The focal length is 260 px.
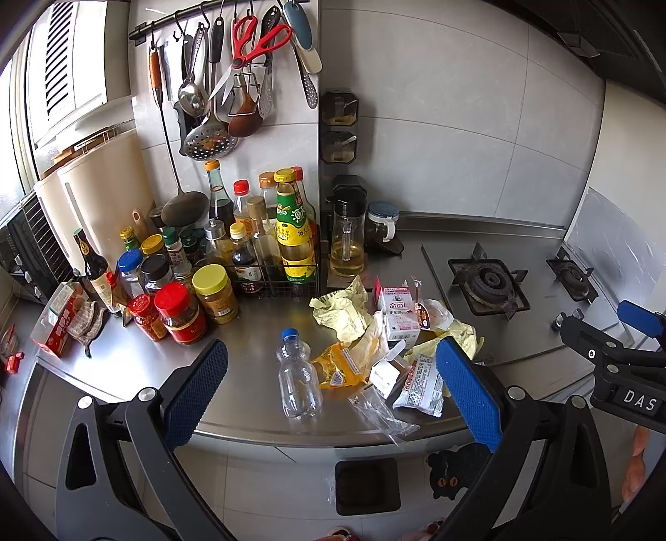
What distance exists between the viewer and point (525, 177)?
2.132ft

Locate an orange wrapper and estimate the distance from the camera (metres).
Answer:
[337,366], 0.386 metres

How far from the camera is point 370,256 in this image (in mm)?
666

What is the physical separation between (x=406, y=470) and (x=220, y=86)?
1417 millimetres

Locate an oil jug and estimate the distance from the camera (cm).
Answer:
[347, 241], 53.0 cm

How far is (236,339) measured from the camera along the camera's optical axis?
1.531ft

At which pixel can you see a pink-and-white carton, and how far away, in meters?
(401, 316), 0.442 meters

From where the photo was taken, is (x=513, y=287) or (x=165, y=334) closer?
(x=165, y=334)

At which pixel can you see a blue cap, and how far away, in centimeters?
(290,333), 43.2 centimeters

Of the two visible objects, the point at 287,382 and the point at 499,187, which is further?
the point at 499,187

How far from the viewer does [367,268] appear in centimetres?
62.2

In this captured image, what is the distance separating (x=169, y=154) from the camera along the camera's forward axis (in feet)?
1.414

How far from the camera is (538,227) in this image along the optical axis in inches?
29.71

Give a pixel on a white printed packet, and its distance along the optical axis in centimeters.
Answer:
[421, 384], 34.7 centimeters

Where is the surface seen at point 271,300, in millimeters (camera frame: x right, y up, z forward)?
(-135, -71, 547)

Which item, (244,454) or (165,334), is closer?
(165,334)

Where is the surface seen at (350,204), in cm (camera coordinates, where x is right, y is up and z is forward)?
(3.4, 12.2, 48.1)

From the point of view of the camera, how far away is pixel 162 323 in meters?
0.431

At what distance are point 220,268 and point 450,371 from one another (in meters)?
0.456

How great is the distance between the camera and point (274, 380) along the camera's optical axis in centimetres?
40.6

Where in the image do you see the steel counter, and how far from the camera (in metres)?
[258,333], 0.479 metres

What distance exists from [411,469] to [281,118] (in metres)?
1.339

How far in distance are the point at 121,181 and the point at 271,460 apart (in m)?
1.058
